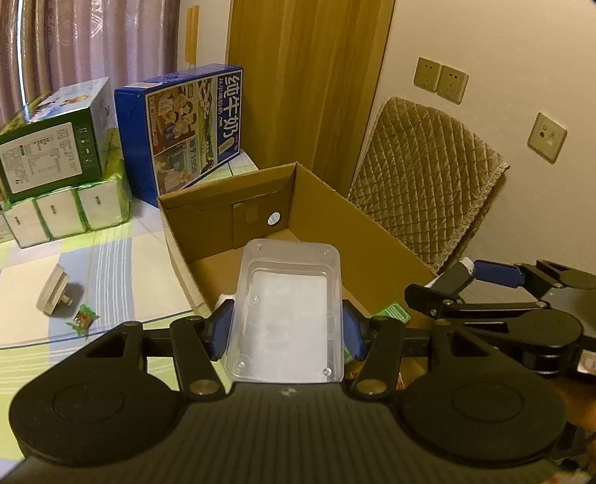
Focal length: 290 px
depth to the small beige block at (53,289) (cm): 27.0
larger camera distance the open cardboard box at (372,230) or the blue milk box at (189,123): blue milk box
the green candy at (82,320) or the spot at (279,252) farther away: green candy at (82,320)
measured depth of the green carton at (51,145) (cm): 29.6
sensor-to-checked tablecloth at (116,269) distance (cm): 37.8
the spot at (212,182) z distance from camera (cm): 35.2
